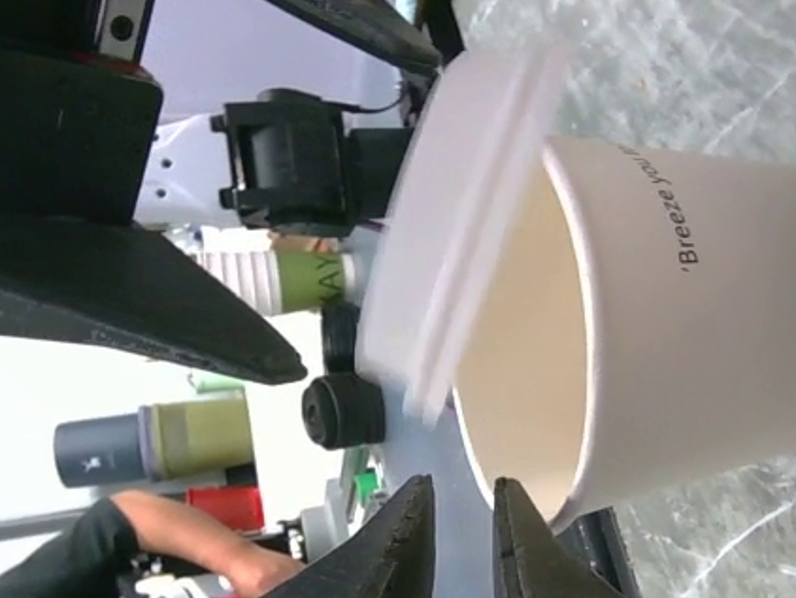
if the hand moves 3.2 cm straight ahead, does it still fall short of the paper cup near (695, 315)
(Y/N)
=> N
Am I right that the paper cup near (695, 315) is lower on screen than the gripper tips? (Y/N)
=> N
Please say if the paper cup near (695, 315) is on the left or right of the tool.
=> Right
